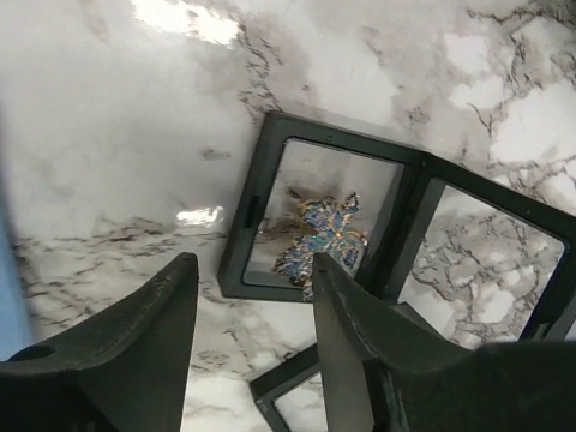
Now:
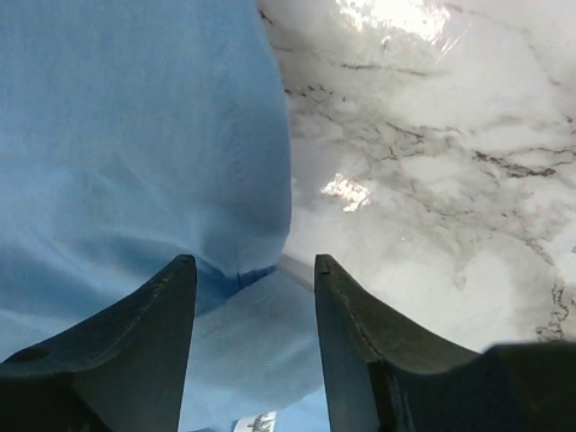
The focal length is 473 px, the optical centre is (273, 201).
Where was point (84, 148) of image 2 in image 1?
out of view
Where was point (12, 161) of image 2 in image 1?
out of view
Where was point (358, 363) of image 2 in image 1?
on the gripper
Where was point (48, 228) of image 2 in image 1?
out of view
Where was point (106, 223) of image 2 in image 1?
out of view
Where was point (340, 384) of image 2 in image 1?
on the gripper
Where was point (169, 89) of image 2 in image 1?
out of view
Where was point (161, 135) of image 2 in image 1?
out of view
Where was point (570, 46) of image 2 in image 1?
out of view
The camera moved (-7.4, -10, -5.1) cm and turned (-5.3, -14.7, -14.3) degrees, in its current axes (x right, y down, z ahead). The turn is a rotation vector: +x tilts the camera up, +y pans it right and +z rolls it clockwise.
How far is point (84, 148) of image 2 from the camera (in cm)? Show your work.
Same point in image 1: out of view, so can't triangulate
Depth ≈ 14.2 cm
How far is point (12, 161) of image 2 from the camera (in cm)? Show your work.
Same point in image 1: out of view, so can't triangulate
Depth ≈ 14.3 cm
